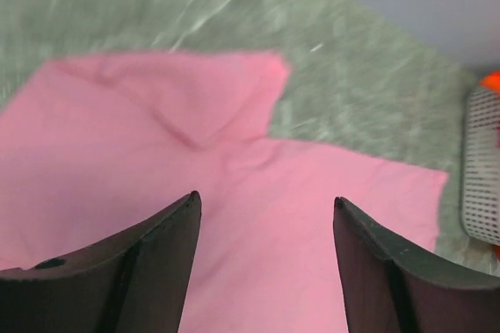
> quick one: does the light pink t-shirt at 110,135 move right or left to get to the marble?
Right
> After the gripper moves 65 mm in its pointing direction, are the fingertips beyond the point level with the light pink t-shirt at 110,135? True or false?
False
